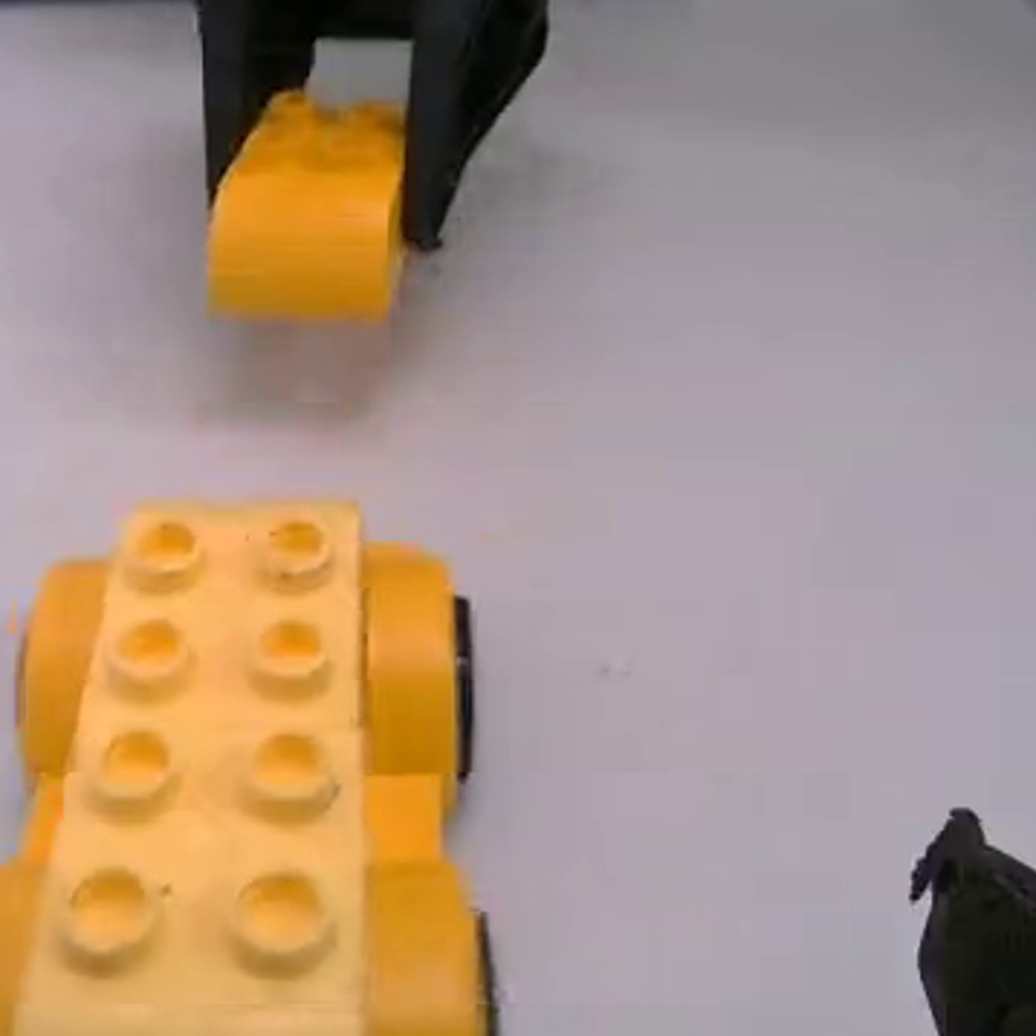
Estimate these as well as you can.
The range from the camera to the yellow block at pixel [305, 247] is 7.7 inches.
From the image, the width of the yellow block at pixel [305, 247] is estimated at 1.3 inches.
